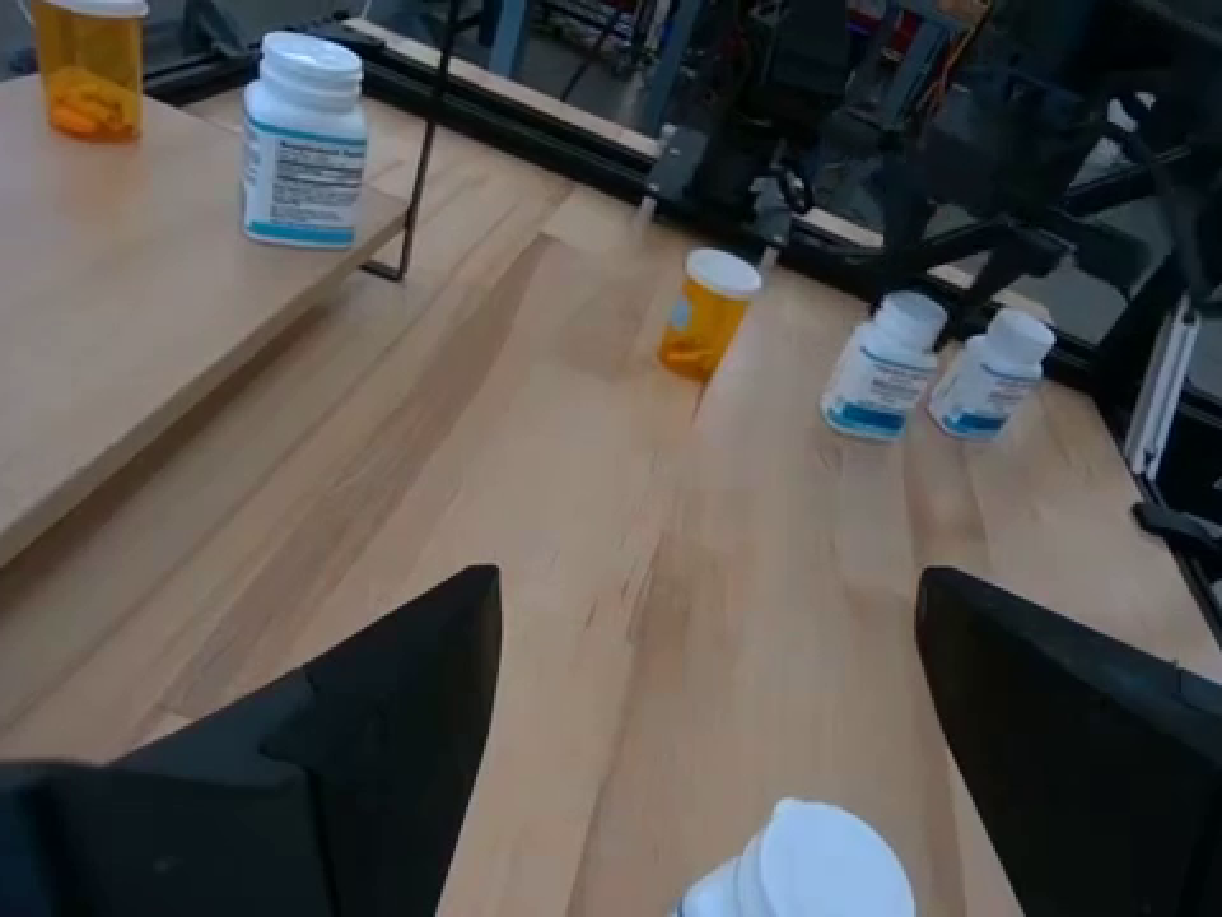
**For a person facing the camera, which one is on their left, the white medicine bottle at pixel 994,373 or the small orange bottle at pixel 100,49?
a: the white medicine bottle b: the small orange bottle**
a: the white medicine bottle

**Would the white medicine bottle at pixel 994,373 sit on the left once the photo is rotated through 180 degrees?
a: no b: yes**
b: yes

